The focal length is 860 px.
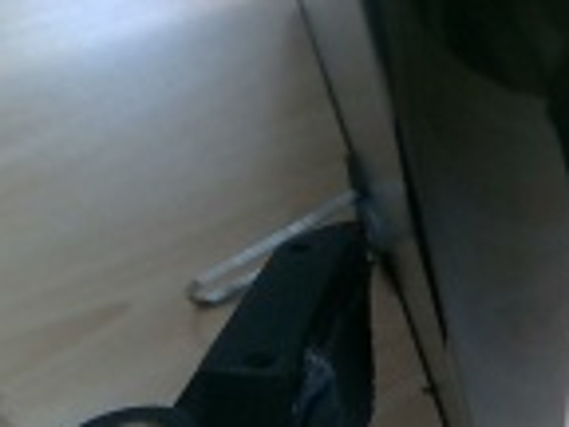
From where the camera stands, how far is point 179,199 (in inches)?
13.61

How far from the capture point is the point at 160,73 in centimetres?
38.6

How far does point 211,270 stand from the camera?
0.324m

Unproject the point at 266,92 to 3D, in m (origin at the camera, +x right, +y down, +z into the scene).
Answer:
(-0.006, -0.051, 0.382)

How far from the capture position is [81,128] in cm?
36.4

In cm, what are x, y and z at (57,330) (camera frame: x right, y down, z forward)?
(-7.4, 4.0, 31.1)

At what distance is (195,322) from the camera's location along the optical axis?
12.40 inches

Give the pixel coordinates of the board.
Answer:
(491, 100)

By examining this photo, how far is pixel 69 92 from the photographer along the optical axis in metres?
0.375

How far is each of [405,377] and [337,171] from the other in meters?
0.096

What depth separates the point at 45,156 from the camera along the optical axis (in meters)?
0.355

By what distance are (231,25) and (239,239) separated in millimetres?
116

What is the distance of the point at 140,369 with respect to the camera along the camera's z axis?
0.303 meters

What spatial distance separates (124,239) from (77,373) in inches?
2.17

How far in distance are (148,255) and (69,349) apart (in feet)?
0.147
